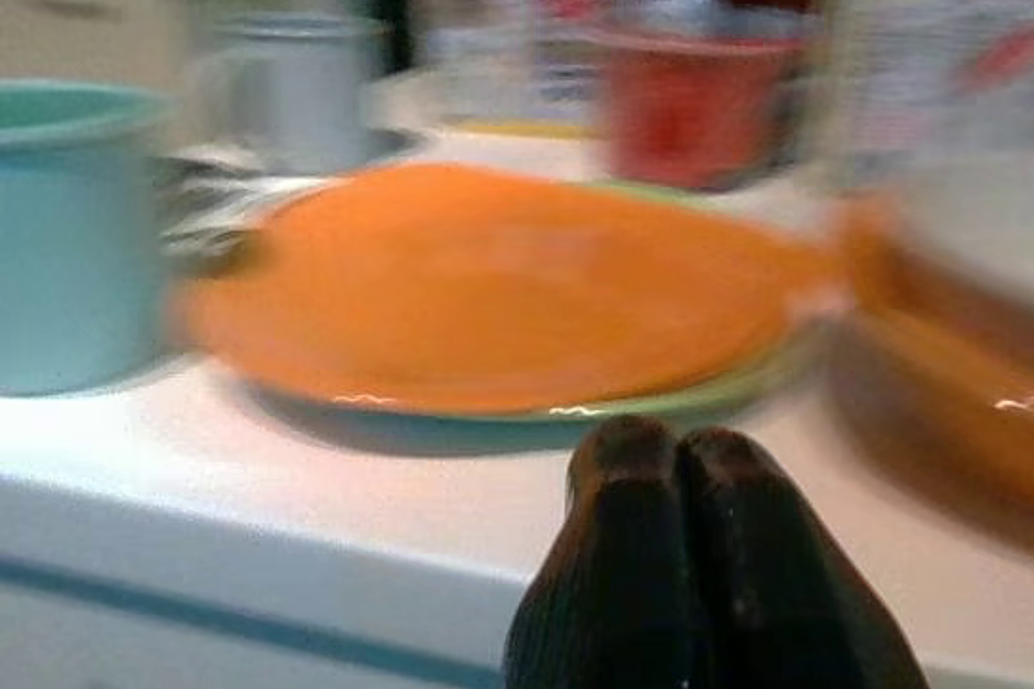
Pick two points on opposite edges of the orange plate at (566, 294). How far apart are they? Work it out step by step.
Actual span ≈ 20.5 cm
Edges: (221, 276), (796, 306)
Span in pixels = √((796 − 221)² + (306 − 276)²) = 576 px
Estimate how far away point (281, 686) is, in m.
0.252
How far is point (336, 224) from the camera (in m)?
0.334
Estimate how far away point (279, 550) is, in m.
0.194
